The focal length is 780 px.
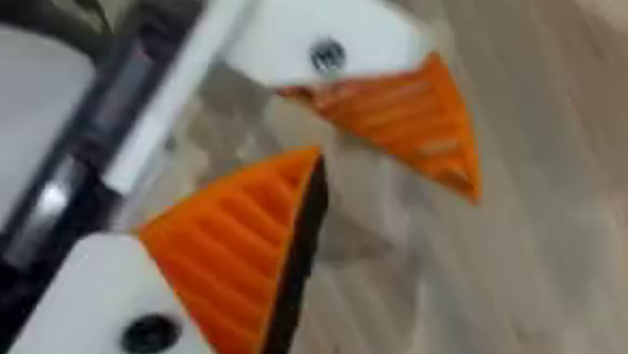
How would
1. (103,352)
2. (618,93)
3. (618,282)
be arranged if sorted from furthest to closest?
(618,282)
(618,93)
(103,352)

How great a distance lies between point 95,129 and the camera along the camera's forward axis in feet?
0.767

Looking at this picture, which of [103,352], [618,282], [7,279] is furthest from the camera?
[618,282]

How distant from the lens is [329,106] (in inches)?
9.79

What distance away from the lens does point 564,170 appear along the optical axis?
0.412 meters

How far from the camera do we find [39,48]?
0.223 metres

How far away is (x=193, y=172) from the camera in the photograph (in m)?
0.452

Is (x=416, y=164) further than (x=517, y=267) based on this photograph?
No

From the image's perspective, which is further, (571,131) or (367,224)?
(367,224)

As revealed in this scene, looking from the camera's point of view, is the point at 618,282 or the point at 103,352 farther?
the point at 618,282

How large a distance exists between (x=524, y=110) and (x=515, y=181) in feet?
0.132

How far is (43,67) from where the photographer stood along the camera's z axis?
222 mm

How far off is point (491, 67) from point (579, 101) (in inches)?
1.99

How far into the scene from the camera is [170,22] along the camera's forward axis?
0.227 metres

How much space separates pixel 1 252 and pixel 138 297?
9.2cm

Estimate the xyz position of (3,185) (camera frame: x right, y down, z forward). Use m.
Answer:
(-0.082, 0.002, 0.231)

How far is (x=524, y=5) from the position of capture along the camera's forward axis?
389 mm

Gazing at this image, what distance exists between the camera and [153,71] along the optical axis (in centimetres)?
23.0

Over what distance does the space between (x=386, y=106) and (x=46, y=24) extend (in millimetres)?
104

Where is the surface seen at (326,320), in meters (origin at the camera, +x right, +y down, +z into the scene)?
(0.009, 0.083, 0.466)

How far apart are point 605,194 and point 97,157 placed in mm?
281

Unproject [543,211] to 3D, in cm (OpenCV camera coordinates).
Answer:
(12.6, 1.9, 42.1)

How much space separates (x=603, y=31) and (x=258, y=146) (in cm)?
19.5
